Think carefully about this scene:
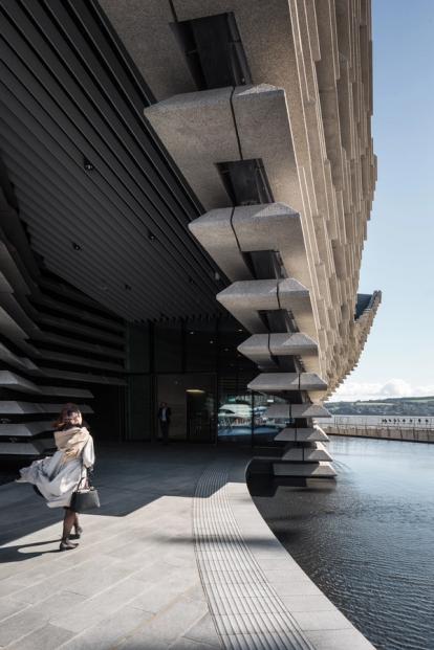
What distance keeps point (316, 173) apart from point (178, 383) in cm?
1445

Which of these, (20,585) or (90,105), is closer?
(20,585)

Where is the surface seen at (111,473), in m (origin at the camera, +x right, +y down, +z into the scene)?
(-2.52, 3.57, 10.53)

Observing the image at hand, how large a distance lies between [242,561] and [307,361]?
5.92m

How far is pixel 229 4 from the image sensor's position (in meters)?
3.27

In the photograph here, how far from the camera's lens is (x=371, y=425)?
28.9 m

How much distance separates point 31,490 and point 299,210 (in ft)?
23.6

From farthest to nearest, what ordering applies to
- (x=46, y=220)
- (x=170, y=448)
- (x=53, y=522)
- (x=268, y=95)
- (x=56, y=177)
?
(x=170, y=448) > (x=46, y=220) > (x=56, y=177) > (x=53, y=522) > (x=268, y=95)

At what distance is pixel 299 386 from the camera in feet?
31.6

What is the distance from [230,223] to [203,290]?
34.3 ft

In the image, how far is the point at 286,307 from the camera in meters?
6.79

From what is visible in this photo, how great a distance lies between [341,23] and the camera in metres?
5.50

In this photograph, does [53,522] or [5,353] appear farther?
[5,353]

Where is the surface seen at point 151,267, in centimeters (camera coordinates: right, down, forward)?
(-203, -178, 1360)

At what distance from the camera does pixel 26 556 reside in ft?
15.2

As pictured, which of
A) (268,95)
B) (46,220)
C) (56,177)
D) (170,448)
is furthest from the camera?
(170,448)

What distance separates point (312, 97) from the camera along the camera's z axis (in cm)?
466

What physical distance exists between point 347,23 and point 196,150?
2.93 m

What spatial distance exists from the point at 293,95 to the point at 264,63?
495mm

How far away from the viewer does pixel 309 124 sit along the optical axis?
5156 millimetres

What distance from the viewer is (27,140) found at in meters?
7.80

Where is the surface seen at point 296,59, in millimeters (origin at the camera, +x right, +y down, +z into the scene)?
(663, -2229, 3680)

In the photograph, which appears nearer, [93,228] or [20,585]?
[20,585]
